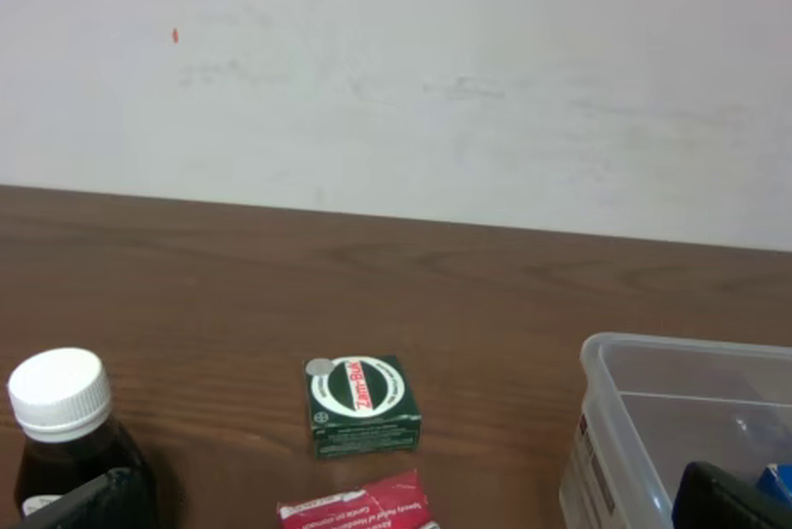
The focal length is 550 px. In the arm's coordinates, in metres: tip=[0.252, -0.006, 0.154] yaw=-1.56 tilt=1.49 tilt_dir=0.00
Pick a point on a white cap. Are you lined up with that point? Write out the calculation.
White cap: at (58, 385)
Going straight down, the gripper lands: below the picture
Gap right in the picture ≈ -0.112 m
Gap up in the picture ≈ 0.084 m
Picture right, in the arm's axes = (cos(yaw), sin(yaw)) = (cos(-1.56), sin(-1.56)) = (0.011, -1.000)
Picture up, in the arm's axes = (-sin(yaw), cos(yaw)) = (1.000, 0.011)
Move = gap right × picture right + gap up × picture up = -0.112 × (0.011, -1.000) + 0.084 × (1.000, 0.011) = (0.083, 0.113) m
Goal = tip + move = (0.252, -0.006) + (0.083, 0.113) = (0.335, 0.107) m
Distance to move = √(0.083² + 0.113²) = 0.140 m
Lined up (within 0.02 m)? 0.140 ≥ 0.02, so no
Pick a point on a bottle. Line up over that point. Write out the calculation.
Bottle: at (80, 444)
Going straight down, the gripper lands: below the picture
Gap right in the picture ≈ -0.106 m
Gap up in the picture ≈ 0.077 m
Picture right, in the arm's axes = (cos(yaw), sin(yaw)) = (cos(-1.56), sin(-1.56)) = (0.011, -1.000)
Picture up, in the arm's axes = (-sin(yaw), cos(yaw)) = (1.000, 0.011)
Move = gap right × picture right + gap up × picture up = -0.106 × (0.011, -1.000) + 0.077 × (1.000, 0.011) = (0.076, 0.107) m
Goal = tip + move = (0.252, -0.006) + (0.076, 0.107) = (0.328, 0.101) m
Distance to move = √(0.076² + 0.107²) = 0.131 m
Lined up to begin with (within 0.02 m)? 0.131 ≥ 0.02, so no
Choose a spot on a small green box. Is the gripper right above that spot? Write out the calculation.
Small green box: at (364, 410)
Going straight down, the gripper lands: below the picture
Gap right in the picture ≈ -0.003 m
Gap up in the picture ≈ 0.176 m
Picture right, in the arm's axes = (cos(yaw), sin(yaw)) = (cos(-1.56), sin(-1.56)) = (0.011, -1.000)
Picture up, in the arm's axes = (-sin(yaw), cos(yaw)) = (1.000, 0.011)
Move = gap right × picture right + gap up × picture up = -0.003 × (0.011, -1.000) + 0.176 × (1.000, 0.011) = (0.176, 0.005) m
Goal = tip + move = (0.252, -0.006) + (0.176, 0.005) = (0.428, -0.001) m
Distance to move = √(0.176² + 0.005²) = 0.176 m
Lined up (within 0.02 m)? 0.176 ≥ 0.02, so no
